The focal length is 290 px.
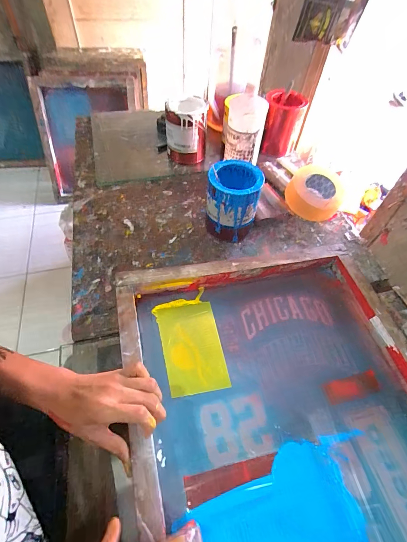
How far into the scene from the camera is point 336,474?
0.383 m

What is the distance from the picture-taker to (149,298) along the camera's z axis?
1.684 ft

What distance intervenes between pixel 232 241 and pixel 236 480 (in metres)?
0.438

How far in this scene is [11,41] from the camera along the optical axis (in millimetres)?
1453

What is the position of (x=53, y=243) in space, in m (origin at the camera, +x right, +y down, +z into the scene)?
(-0.723, -0.131, 1.381)

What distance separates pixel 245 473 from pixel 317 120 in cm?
95.0

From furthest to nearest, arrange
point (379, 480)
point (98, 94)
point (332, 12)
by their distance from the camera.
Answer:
point (98, 94), point (332, 12), point (379, 480)

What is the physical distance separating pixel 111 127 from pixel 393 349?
0.942m

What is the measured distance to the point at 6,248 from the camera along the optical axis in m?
1.335

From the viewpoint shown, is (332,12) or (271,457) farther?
(332,12)

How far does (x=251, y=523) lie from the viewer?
1.129 ft

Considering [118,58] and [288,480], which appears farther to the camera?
[118,58]

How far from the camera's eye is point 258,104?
590 millimetres

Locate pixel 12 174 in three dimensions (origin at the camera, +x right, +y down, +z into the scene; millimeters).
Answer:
(-1053, -533, 1582)

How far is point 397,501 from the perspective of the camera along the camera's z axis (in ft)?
1.237

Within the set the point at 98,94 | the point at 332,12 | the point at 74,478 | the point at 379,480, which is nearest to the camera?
the point at 379,480

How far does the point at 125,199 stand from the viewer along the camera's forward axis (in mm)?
710

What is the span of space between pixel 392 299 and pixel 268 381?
1.040 feet

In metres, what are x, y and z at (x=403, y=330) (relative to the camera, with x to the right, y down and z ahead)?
(0.337, 0.101, 0.483)

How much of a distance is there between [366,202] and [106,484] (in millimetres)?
975

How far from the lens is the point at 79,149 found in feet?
2.768

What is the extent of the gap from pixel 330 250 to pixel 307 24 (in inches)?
22.56

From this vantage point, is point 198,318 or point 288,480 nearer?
point 288,480
